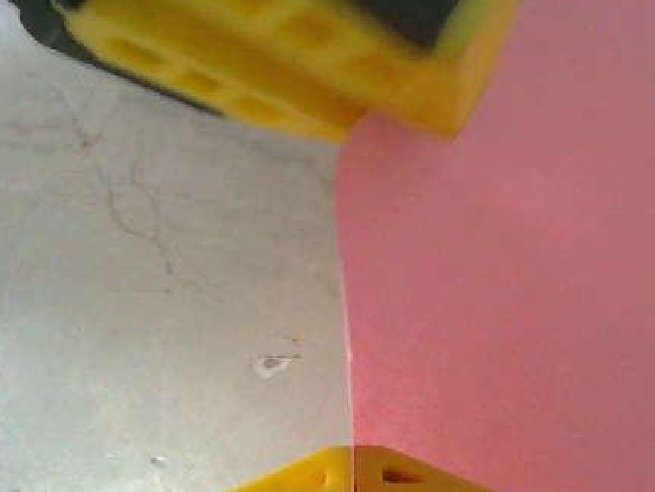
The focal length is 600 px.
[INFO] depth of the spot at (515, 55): 15 centimeters
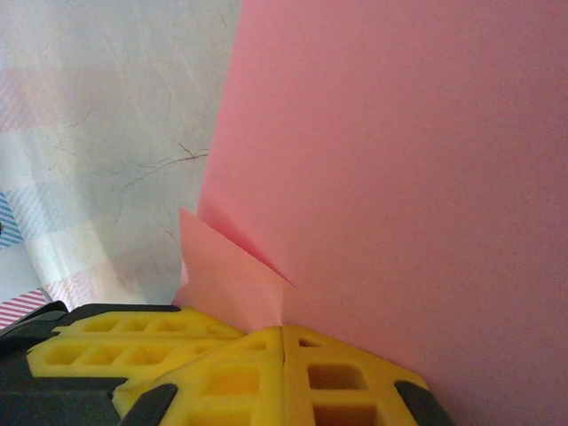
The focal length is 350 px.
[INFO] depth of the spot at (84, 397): 8 centimeters
